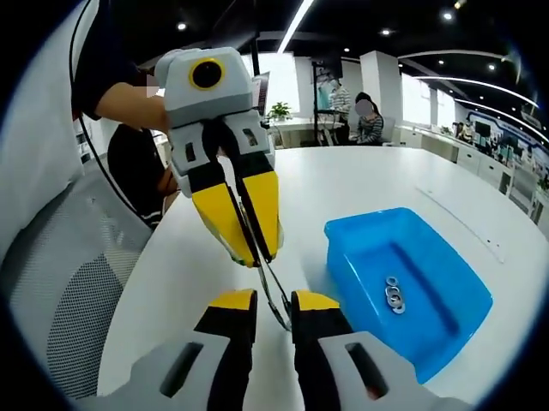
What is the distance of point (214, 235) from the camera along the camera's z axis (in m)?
0.089

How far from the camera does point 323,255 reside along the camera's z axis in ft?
0.673

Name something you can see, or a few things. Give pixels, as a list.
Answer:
- tweezers (264,280)

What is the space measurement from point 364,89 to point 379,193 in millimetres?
4569

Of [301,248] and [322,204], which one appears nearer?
[301,248]

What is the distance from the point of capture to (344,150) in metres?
0.661

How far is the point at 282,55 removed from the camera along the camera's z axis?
314.5cm

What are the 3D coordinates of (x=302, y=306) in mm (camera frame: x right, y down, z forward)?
(14, 51, 84)

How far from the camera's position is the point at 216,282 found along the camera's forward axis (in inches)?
7.05

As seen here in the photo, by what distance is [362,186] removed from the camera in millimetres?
362

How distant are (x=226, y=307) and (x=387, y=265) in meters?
0.181

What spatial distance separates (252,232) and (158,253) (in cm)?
21.6

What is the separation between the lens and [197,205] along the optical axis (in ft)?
0.292

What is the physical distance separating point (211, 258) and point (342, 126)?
7.804ft

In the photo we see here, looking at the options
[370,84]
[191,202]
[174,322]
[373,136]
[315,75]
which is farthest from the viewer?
[370,84]

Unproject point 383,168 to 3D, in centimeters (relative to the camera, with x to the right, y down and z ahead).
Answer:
(31.9, -12.2, 46.2)

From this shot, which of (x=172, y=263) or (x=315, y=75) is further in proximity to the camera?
(x=315, y=75)

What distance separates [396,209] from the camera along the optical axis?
182 mm
